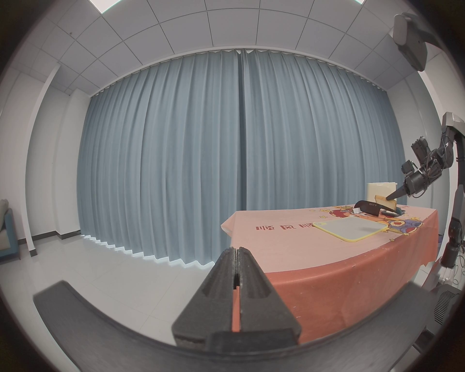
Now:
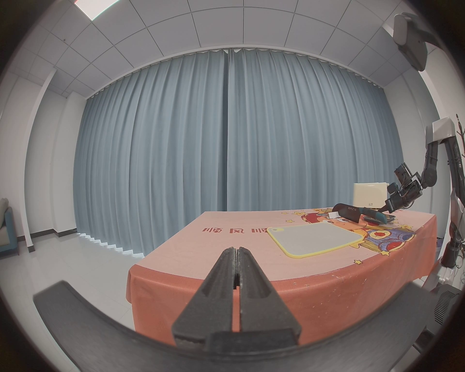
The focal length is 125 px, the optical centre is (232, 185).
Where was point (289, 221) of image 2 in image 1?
[323, 217]
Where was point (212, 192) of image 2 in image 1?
[230, 192]
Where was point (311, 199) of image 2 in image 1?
[324, 198]
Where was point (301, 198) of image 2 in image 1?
[315, 198]
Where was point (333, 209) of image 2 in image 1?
[355, 206]
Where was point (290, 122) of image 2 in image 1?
[304, 125]
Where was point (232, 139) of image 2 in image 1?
[250, 140]
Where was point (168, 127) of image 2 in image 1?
[183, 125]
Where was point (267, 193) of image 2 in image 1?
[284, 192]
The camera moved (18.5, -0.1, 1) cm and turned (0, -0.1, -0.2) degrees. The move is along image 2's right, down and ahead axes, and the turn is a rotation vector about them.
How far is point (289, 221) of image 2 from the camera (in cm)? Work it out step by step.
In image 1: (323, 217)
Lens distortion: too large to triangulate
Depth by eye ≈ 48.7 cm
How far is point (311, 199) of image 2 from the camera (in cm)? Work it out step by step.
In image 1: (324, 198)
Lens distortion: too large to triangulate
Depth by eye ≈ 117.3 cm
